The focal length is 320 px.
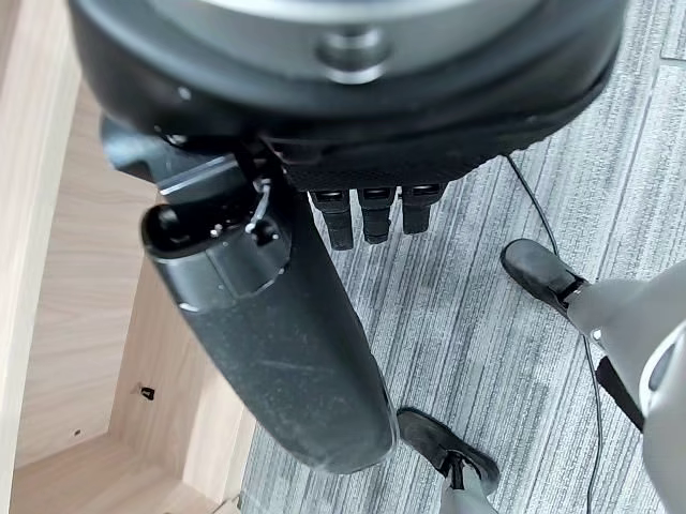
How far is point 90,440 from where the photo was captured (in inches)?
26.76

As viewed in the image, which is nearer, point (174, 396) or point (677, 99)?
point (677, 99)

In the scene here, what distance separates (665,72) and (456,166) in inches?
27.00

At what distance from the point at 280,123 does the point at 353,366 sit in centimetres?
5.8

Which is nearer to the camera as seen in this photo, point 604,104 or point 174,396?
point 604,104

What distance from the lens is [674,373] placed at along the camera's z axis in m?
0.173

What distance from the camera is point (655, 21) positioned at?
48.7 centimetres

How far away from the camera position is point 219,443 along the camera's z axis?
0.642 m

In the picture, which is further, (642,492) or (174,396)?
(174,396)

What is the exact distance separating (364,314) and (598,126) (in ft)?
1.627

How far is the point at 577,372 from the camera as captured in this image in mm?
525

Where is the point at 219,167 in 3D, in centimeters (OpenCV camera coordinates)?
(-2.3, -1.9, 6.3)

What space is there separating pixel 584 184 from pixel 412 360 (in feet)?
1.343

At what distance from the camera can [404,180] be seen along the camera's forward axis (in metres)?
0.078

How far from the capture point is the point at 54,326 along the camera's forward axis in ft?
1.807

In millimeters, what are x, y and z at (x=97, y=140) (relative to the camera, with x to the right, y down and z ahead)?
(-389, -203, 528)

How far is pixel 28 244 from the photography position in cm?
27.0

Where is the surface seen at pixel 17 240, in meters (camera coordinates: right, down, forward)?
(-0.264, -0.022, 0.268)

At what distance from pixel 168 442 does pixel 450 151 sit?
0.811 metres

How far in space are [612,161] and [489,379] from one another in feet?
1.325

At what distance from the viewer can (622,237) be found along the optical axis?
1.659 ft
